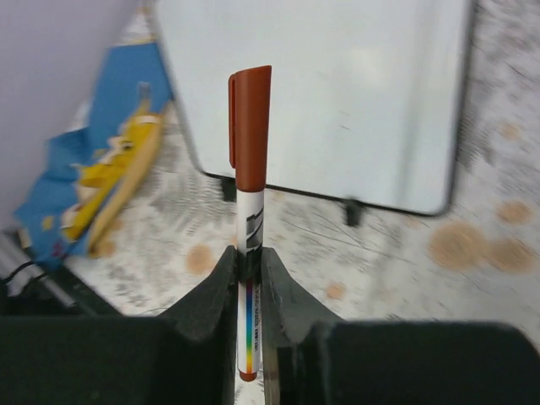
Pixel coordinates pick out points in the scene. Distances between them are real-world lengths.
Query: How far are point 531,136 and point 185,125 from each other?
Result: 0.353 m
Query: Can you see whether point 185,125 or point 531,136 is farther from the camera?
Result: Point 185,125
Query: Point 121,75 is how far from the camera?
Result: 0.658 m
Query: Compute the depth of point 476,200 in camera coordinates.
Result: 0.339 m
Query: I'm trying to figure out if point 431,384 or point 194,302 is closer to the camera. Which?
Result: Point 431,384
